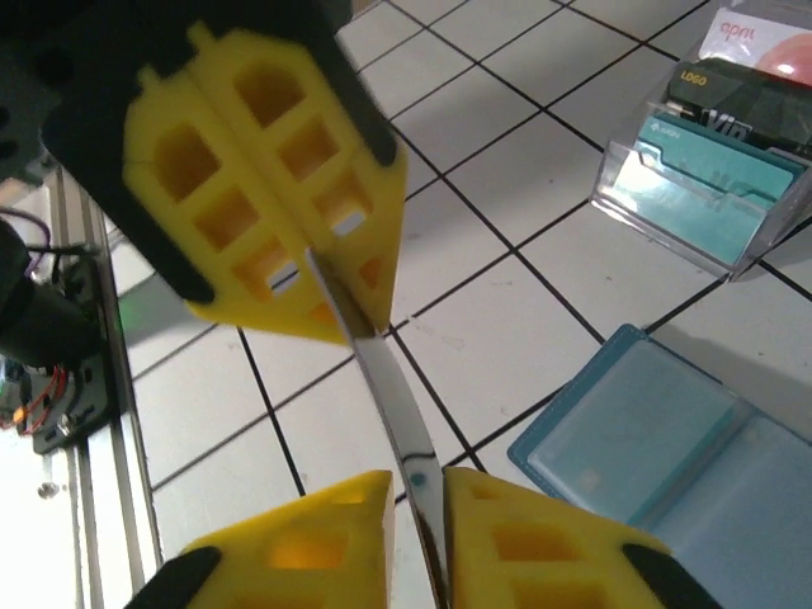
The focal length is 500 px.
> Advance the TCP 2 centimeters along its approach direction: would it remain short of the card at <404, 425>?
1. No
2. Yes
1
